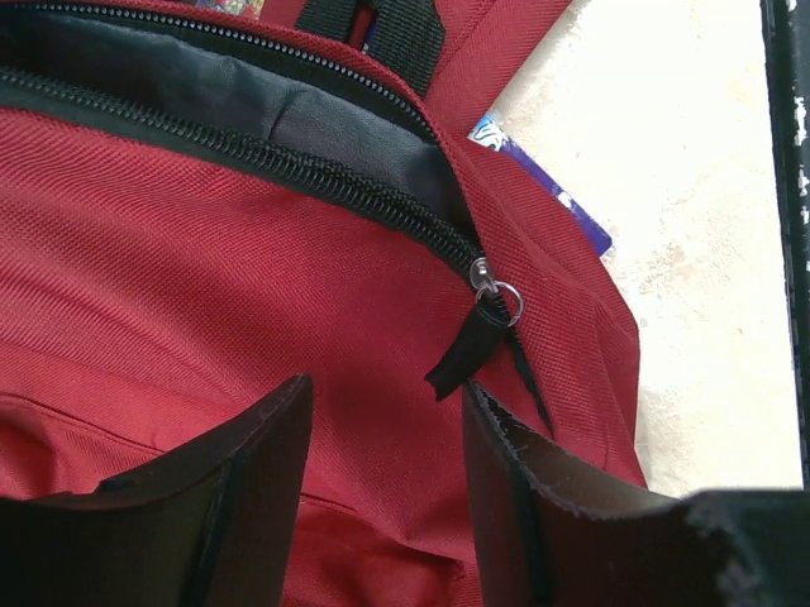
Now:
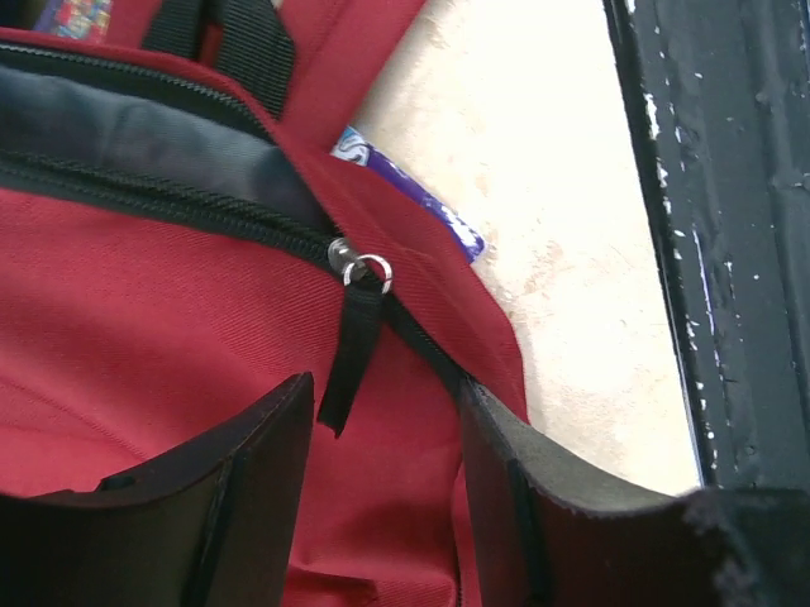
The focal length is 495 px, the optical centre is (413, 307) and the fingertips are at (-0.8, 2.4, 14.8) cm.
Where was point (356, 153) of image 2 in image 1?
[490, 142]
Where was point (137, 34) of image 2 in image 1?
[293, 15]
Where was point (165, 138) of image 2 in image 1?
[329, 125]
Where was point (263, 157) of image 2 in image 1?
[420, 154]
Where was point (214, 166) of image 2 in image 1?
[373, 156]
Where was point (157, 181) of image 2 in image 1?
[327, 163]
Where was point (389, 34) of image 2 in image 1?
[537, 25]
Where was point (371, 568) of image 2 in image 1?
[460, 548]
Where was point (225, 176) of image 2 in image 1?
[383, 167]
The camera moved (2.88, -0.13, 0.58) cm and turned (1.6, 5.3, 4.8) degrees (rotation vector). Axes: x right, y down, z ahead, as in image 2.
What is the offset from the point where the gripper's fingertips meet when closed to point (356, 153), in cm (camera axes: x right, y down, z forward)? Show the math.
Same point in image 1: (490, 142)
Lens distortion: small
Without the rotation = (490, 142) rotated by (-1.6, -5.3, -4.8) degrees = (430, 155)
Disparity in x = 430 − 356 = 74 px
Pixels from centre = 430 − 413 = 17 px
Depth = (focal length × move right − pixels from centre × move ahead) / disparity = (495 × 2.88 − 17 × 0.58) / 74 = (1425.6 − 9.86) / 74 = 1415.74 / 74 = 19.1 cm
Right of the camera = (x − centre x) × depth / focal length = (356 − 413) × 19.1 / 495 = -2.2 cm
Down from the camera = (y − centre y) × depth / focal length = (153 − 307) × 19.1 / 495 = -5.9 cm
Offset = (right, down, depth) − fingertips = (-2.2, -5.9, 19.1) − (-0.8, 2.4, 14.8) = (-1.4, -8.3, 4.3) cm
Between the fingers? no
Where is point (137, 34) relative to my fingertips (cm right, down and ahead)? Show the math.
Same point in image 1: (293, 15)
Lens distortion: small
Without the rotation = (293, 15) rotated by (-1.6, -5.3, -4.8) degrees = (222, 38)
Disparity in x = 222 − 137 = 85 px
Pixels from centre = 222 − 413 = -191 px
Depth = (focal length × move right − pixels from centre × move ahead) / disparity = (495 × 2.88 − (-191) × 0.58) / 85 = (1425.6 − (-110.78)) / 85 = 1536.38 / 85 = 18.1 cm
Right of the camera ≈ -10.2 cm
Down from the camera ≈ -10.1 cm
Offset = (right, down, depth) − fingertips = (-10.2, -10.1, 18.1) − (-0.8, 2.4, 14.8) = (-9.4, -12.5, 3.3) cm
Between the fingers? no
